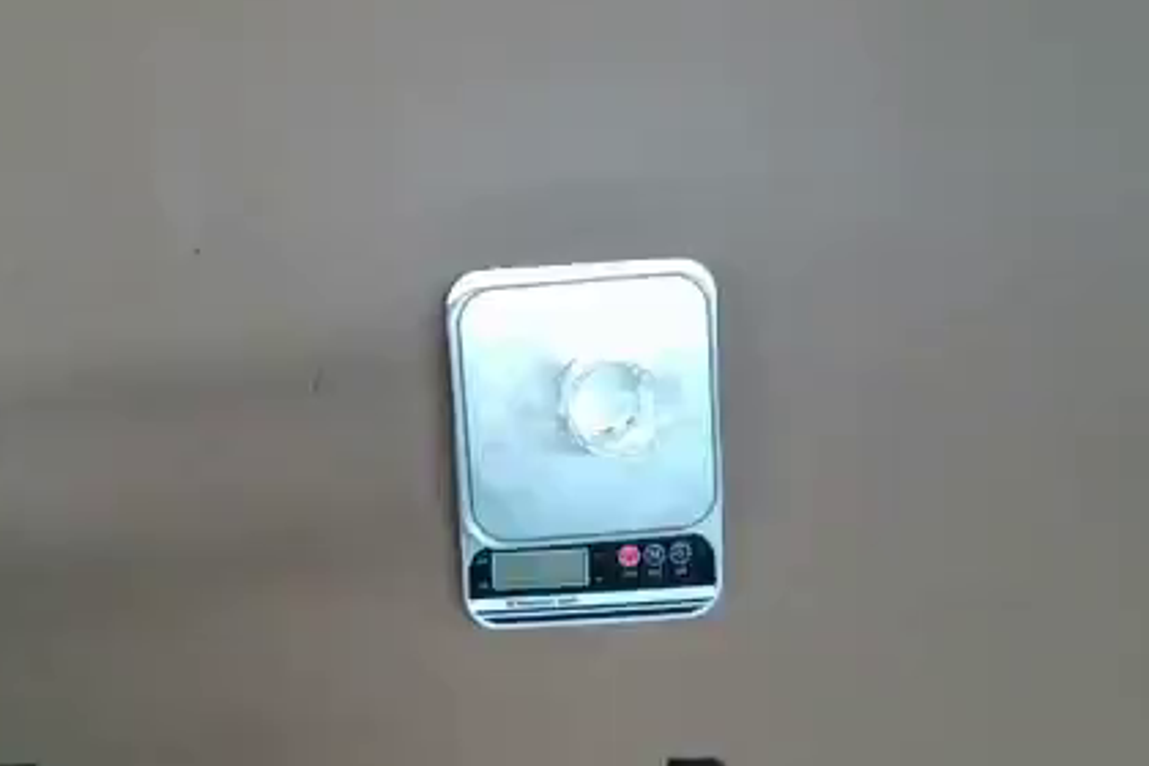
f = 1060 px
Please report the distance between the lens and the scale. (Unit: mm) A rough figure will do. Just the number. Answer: 568
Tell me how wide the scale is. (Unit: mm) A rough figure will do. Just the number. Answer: 142
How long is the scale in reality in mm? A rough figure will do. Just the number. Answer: 200
